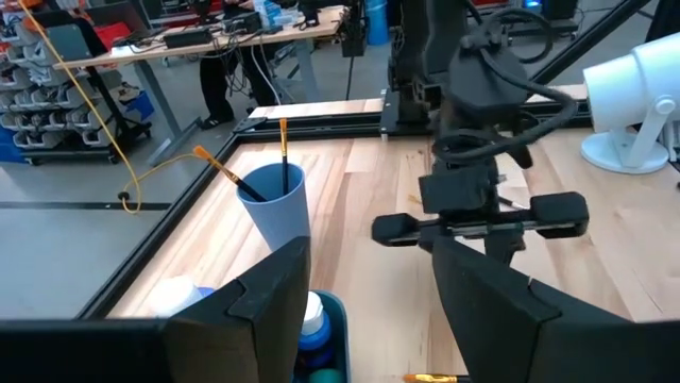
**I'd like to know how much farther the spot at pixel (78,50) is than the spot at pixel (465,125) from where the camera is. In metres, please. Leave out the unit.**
1.81

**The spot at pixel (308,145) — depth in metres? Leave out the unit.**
0.68

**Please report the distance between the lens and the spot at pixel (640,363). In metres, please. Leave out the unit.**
0.04

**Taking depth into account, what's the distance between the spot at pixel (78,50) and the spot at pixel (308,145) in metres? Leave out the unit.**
2.26

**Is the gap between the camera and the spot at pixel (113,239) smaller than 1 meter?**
no

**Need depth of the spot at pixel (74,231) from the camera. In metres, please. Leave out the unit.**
2.07

